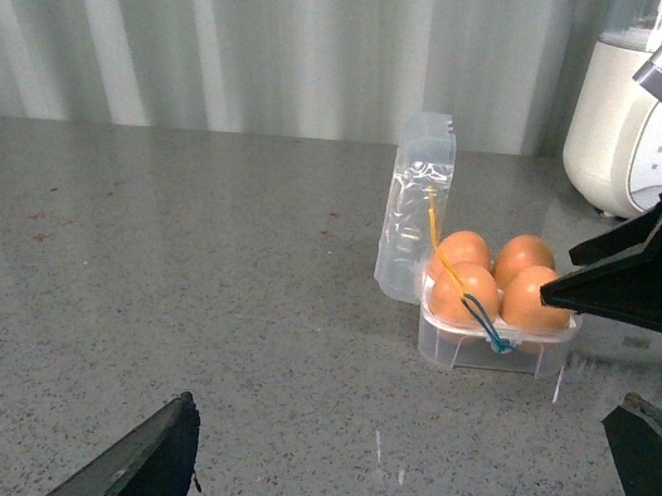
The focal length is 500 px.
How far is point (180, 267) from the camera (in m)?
0.41
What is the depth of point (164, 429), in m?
0.09
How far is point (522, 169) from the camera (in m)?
0.69
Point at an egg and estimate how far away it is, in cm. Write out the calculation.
Pixel: (525, 311)
Edge pixels: (536, 266), (536, 330)
Apparent span = 330 − 266 = 64 px
Physical span ≈ 4.0 cm
Depth = focal length × physical span / apparent span = 500 × 4.0 / 64 = 31.2 cm
